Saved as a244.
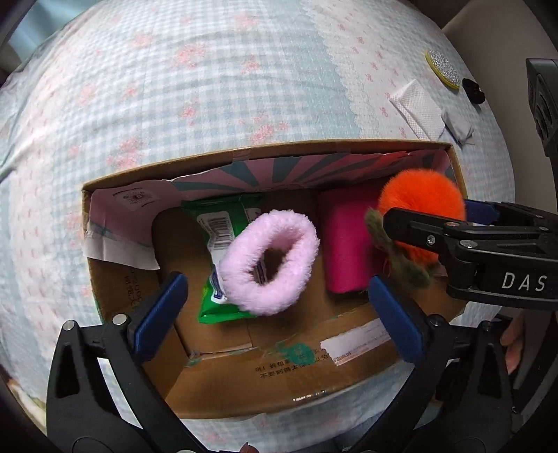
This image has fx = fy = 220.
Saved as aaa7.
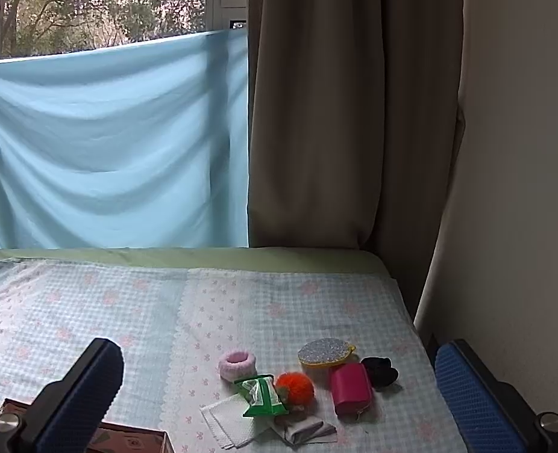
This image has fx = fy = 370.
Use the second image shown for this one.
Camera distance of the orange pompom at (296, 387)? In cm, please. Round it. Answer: It's about 58 cm away.
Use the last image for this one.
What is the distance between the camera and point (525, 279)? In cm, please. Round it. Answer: 59 cm or so.
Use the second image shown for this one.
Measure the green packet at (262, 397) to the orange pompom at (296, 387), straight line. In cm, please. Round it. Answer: approx 6 cm
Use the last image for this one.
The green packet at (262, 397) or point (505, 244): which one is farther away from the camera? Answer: Point (505, 244), by depth.
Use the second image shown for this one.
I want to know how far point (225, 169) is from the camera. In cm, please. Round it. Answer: 116 cm.
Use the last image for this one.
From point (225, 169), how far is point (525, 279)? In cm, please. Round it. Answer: Somewhere around 90 cm.
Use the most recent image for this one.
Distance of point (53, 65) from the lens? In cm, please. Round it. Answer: I'd estimate 95 cm.
